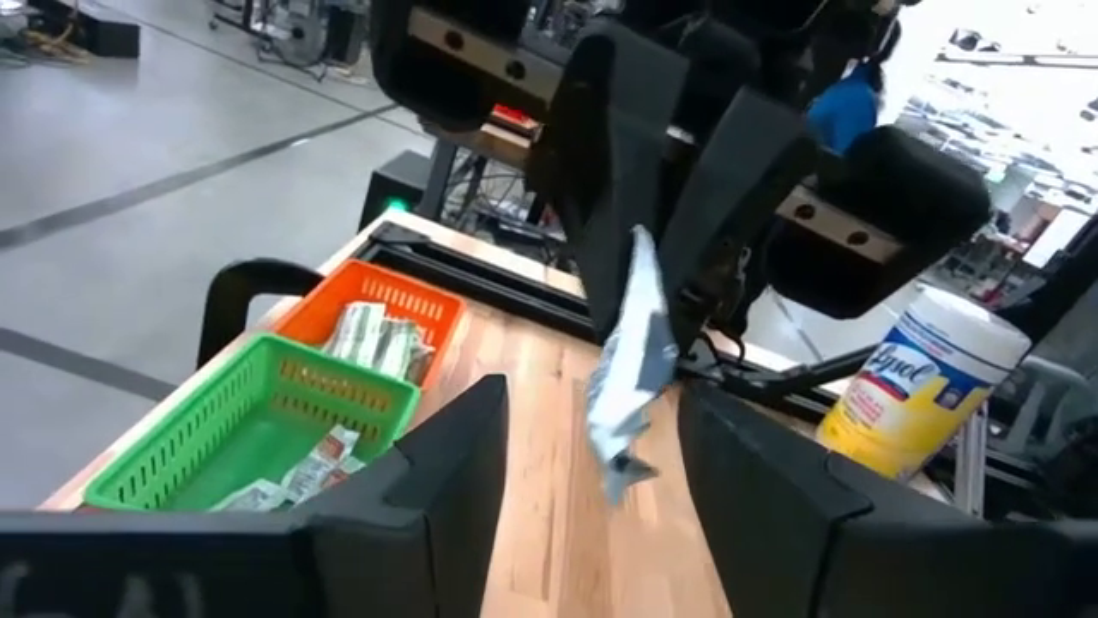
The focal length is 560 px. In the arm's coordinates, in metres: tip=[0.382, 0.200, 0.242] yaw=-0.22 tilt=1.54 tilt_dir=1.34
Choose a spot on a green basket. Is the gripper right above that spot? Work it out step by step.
Green basket: pixel (253, 419)
Spot straight below the gripper: (603, 410)
Error right in the picture ≈ -0.155 m
Error up in the picture ≈ 0.215 m
Picture right, in the arm's axes = (cos(yaw), sin(yaw)) = (cos(-0.22), sin(-0.22)) = (0.976, -0.218)
Picture up, in the arm's axes = (-sin(yaw), cos(yaw)) = (0.218, 0.976)
Move = error right × picture right + error up × picture up = -0.155 × (0.976, -0.218) + 0.215 × (0.218, 0.976) = (-0.104, 0.244) m
Goal = tip + move = (0.382, 0.200) + (-0.104, 0.244) = (0.278, 0.444) m
Length of the move = √((-0.104)² + 0.244²) = 0.265 m
Lined up (within 0.02 m)? 0.265 ≥ 0.02, so no
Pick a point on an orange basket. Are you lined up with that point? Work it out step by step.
Orange basket: pixel (361, 282)
Spot straight below the gripper: (603, 410)
Error right in the picture ≈ -0.144 m
Error up in the picture ≈ 0.378 m
Picture right, in the arm's axes = (cos(yaw), sin(yaw)) = (cos(-0.22), sin(-0.22)) = (0.976, -0.218)
Picture up, in the arm's axes = (-sin(yaw), cos(yaw)) = (0.218, 0.976)
Move = error right × picture right + error up × picture up = -0.144 × (0.976, -0.218) + 0.378 × (0.218, 0.976) = (-0.058, 0.400) m
Goal = tip + move = (0.382, 0.200) + (-0.058, 0.400) = (0.324, 0.600) m
Length of the move = √((-0.058)² + 0.400²) = 0.404 m
Lined up (within 0.02 m)? 0.404 ≥ 0.02, so no
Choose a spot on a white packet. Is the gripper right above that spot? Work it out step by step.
White packet: pixel (302, 481)
Spot straight below the gripper: (603, 410)
Error right in the picture ≈ -0.104 m
Error up in the picture ≈ 0.178 m, after correcting for the viewing angle (in raw pixels, the point is below the landing spot)
Picture right, in the arm's axes = (cos(yaw), sin(yaw)) = (cos(-0.22), sin(-0.22)) = (0.976, -0.218)
Picture up, in the arm's axes = (-sin(yaw), cos(yaw)) = (0.218, 0.976)
Move = error right × picture right + error up × picture up = -0.104 × (0.976, -0.218) + 0.178 × (0.218, 0.976) = (-0.063, 0.196) m
Goal = tip + move = (0.382, 0.200) + (-0.063, 0.196) = (0.319, 0.396) m
Length of the move = √((-0.063)² + 0.196²) = 0.206 m
Lined up (within 0.02 m)? 0.206 ≥ 0.02, so no
